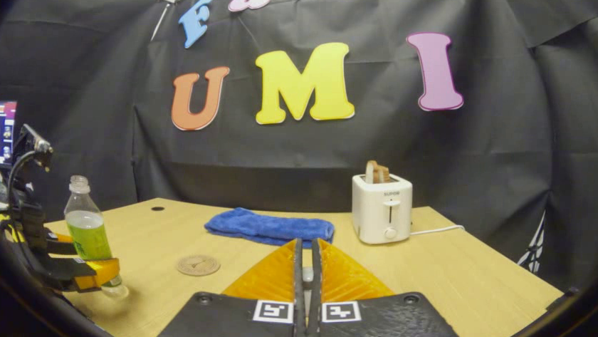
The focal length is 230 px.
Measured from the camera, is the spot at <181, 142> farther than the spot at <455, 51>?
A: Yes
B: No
A: Yes
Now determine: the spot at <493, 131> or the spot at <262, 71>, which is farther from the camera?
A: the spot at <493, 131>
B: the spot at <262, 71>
B: the spot at <262, 71>
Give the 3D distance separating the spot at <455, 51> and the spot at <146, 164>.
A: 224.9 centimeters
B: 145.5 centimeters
B: 145.5 centimeters
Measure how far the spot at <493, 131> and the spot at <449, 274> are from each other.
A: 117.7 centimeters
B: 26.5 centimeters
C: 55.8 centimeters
C: 55.8 centimeters
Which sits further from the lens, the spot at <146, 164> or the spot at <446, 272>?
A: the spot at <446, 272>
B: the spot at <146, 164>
B: the spot at <146, 164>
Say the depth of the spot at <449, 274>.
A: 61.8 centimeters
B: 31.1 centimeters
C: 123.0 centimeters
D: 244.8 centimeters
B: 31.1 centimeters
